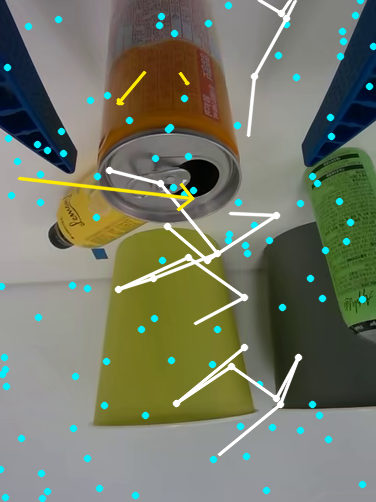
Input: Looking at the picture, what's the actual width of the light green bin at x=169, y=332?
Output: Just about 16.7 cm.
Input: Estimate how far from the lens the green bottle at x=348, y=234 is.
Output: 25.9 cm or so.
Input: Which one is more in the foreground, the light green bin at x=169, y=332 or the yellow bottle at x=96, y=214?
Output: The nearer one is the yellow bottle.
